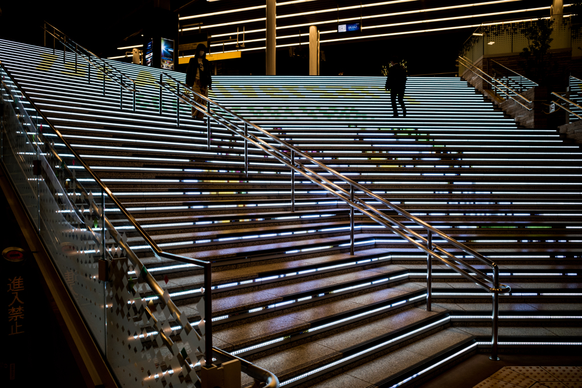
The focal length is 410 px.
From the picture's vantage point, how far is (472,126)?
32.7 ft

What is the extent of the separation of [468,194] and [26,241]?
22.1ft

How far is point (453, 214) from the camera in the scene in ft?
22.7

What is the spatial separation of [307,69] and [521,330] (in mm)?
26507

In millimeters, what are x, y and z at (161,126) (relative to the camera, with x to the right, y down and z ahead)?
(-2553, -1324, 8094)

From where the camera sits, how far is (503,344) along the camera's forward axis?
4395 mm

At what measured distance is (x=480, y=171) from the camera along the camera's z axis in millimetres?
7934

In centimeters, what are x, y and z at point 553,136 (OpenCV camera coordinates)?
(595, -132, 930)

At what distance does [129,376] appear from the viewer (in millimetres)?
2752

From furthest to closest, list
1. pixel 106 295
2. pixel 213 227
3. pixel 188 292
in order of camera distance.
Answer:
pixel 213 227
pixel 106 295
pixel 188 292

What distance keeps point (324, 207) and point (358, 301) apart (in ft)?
8.46

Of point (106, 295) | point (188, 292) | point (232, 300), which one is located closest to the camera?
point (188, 292)

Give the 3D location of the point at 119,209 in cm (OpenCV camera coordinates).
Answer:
(-120, 11, 285)

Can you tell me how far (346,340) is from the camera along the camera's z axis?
3869 mm

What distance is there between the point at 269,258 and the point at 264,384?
290 centimetres

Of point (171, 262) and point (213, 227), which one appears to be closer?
point (171, 262)

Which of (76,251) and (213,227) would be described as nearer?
(76,251)

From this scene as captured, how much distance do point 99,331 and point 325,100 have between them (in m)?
9.83

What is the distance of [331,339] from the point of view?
3.88 m

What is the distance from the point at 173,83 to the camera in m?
12.9

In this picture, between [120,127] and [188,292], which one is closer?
[188,292]

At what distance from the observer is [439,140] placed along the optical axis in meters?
9.20

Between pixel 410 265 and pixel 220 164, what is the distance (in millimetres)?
3576
